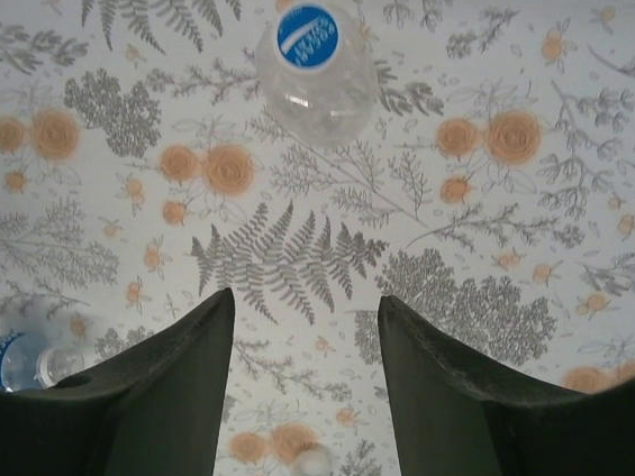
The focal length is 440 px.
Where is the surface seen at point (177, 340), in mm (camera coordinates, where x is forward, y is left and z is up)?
(98, 31, -23)

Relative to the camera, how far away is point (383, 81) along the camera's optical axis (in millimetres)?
330

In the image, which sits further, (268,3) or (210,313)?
(268,3)

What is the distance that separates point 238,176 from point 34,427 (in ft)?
1.023

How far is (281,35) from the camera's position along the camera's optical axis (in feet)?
0.580

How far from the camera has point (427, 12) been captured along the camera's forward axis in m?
0.321

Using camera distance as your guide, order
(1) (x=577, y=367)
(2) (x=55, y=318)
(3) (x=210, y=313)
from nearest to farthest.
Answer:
(3) (x=210, y=313) < (1) (x=577, y=367) < (2) (x=55, y=318)

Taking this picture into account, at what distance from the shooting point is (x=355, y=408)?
0.368 meters

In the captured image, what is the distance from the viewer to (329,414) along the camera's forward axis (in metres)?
0.370

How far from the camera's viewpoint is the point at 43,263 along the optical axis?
37.2 cm

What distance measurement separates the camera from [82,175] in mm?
359

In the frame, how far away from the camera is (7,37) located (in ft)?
1.141

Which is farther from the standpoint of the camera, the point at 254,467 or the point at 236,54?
the point at 254,467

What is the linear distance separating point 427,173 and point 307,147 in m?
0.094

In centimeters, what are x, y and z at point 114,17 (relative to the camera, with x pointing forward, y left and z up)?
(33.9, 15.7, 17.1)

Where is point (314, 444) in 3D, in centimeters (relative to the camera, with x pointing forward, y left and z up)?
(37.5, 0.3, -17.7)

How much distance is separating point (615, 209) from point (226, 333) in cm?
32.2

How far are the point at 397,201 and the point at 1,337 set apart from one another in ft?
1.095

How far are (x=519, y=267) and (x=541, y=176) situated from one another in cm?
7.0

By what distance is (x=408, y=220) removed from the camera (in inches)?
13.50

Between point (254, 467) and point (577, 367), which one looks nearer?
point (577, 367)

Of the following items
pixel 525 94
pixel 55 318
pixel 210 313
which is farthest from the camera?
pixel 55 318

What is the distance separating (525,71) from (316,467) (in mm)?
359
